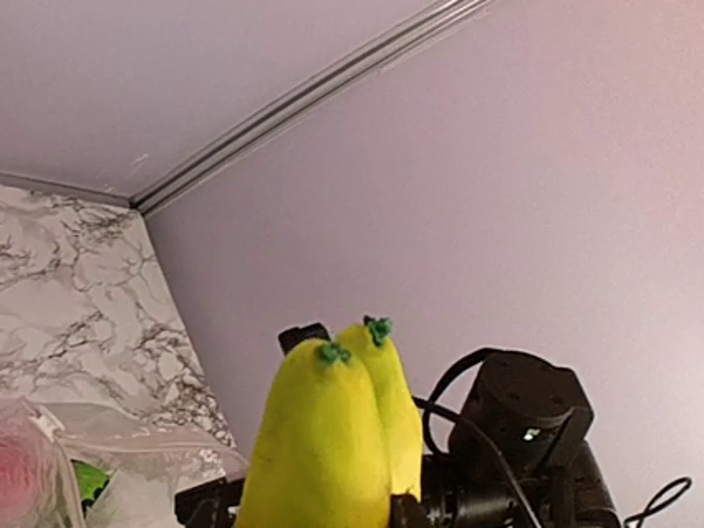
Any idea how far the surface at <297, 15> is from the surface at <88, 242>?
About 41.0 cm.
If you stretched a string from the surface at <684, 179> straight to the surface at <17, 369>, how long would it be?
About 85.4 cm.
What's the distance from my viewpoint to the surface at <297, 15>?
About 63.6 cm.
